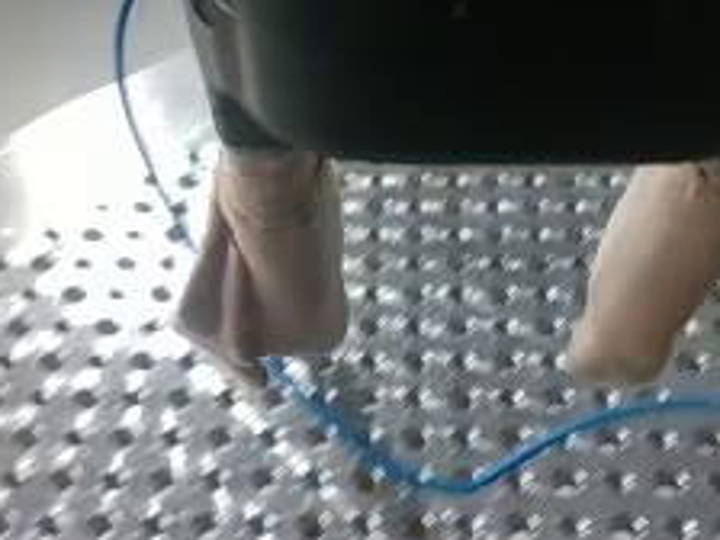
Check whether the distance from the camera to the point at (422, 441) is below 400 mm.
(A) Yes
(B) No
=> A
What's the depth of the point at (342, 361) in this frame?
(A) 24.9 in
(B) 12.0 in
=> B
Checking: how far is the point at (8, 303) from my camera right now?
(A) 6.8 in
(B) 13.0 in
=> B
